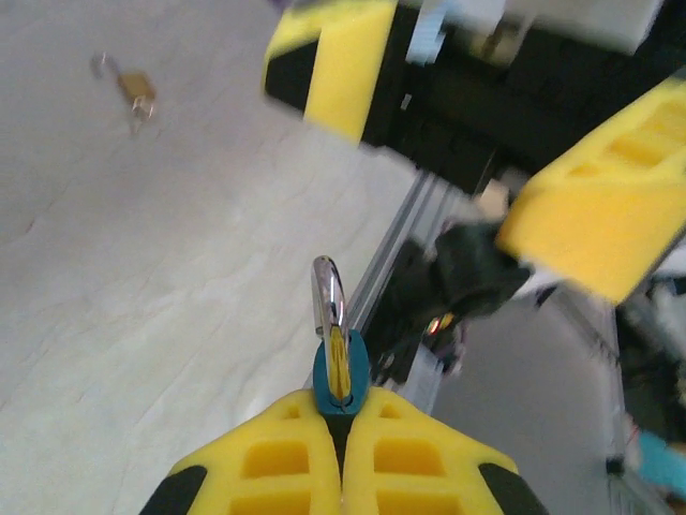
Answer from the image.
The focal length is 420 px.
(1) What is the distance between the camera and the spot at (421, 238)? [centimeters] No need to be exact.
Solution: 59 cm
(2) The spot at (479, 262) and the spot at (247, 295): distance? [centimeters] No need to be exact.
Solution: 21 cm
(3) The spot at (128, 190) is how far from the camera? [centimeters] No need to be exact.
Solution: 34 cm
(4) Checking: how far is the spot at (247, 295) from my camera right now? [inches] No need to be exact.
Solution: 15 in
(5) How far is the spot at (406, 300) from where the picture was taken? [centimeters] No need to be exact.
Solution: 46 cm
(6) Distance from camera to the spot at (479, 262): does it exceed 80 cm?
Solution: no
